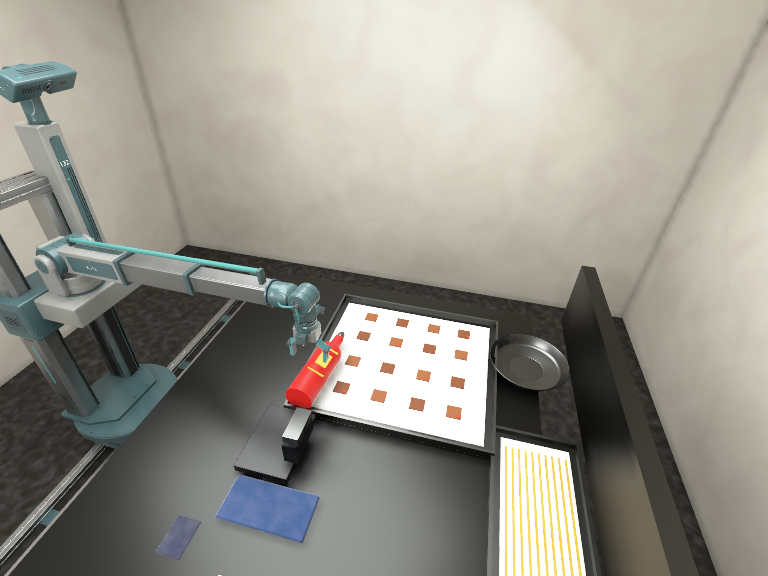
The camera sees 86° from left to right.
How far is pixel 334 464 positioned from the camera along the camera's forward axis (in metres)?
1.181

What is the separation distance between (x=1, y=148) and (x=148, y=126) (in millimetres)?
1018

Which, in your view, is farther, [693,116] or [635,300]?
[635,300]

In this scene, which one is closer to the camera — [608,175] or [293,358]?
[293,358]

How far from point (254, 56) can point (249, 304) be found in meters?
1.720

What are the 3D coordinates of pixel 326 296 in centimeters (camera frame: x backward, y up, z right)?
(-183.6, -3.8, -25.8)

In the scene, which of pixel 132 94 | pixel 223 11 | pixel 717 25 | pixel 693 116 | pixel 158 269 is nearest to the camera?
pixel 158 269

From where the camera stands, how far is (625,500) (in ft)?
3.089

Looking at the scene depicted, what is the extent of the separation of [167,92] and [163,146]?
0.412 meters

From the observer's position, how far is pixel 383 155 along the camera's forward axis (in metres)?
2.708

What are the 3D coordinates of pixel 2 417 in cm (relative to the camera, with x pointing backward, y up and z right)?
(-209.2, -66.1, -194.8)

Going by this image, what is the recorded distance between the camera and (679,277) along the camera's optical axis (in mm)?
2288

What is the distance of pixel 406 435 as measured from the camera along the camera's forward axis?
1.237 m

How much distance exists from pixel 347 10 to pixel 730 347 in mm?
2545

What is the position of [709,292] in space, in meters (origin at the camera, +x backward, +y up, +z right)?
(-1.994, -0.022, 1.585)

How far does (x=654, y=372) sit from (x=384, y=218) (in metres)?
1.947

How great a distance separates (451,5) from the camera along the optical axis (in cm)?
216.9

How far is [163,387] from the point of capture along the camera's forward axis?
78.21 inches

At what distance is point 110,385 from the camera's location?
1.964m

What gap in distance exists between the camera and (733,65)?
6.667ft

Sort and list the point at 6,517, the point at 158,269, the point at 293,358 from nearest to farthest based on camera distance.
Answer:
the point at 158,269 < the point at 293,358 < the point at 6,517

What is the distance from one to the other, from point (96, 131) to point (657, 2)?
3.185 metres

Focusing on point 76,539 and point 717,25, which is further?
point 717,25
